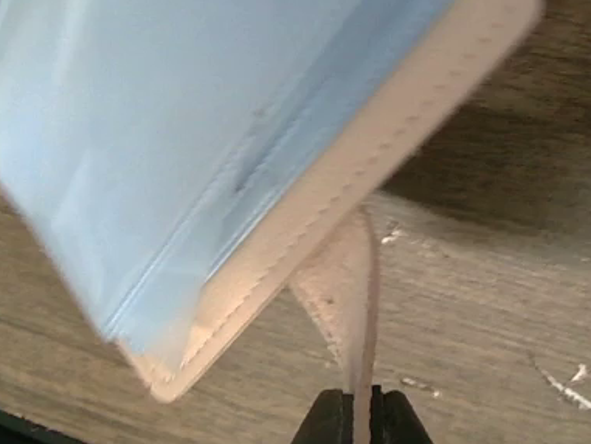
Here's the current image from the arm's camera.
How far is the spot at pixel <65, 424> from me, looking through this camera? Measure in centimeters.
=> Approximately 20.1 cm.
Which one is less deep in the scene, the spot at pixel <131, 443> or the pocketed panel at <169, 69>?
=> The pocketed panel at <169, 69> is the nearer one.
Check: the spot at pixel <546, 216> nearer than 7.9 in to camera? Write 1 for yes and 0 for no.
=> 1
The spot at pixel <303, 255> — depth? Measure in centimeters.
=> It's roughly 9.8 cm from the lens.
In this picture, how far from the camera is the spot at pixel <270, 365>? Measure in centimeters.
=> Roughly 15.4 cm from the viewpoint.
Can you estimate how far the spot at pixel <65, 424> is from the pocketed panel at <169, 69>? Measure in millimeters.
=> Roughly 146 mm.
